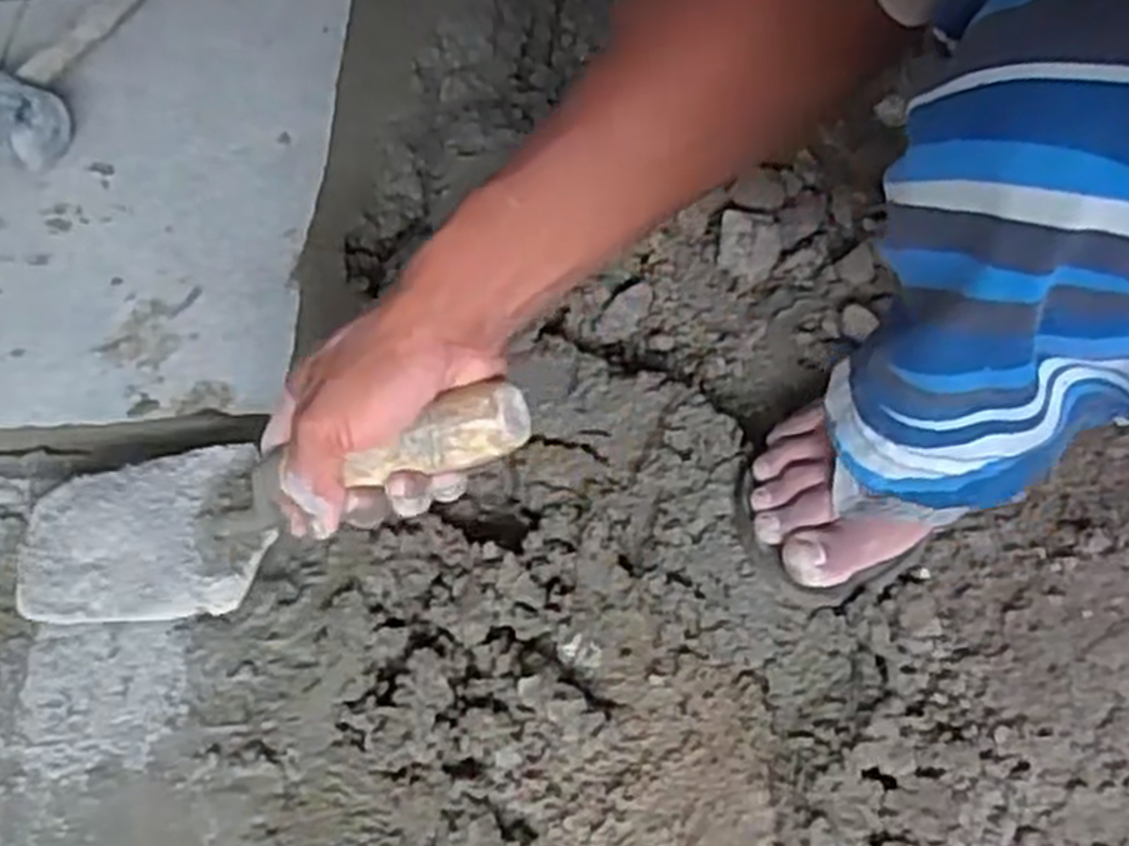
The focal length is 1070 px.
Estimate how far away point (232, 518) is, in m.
0.496
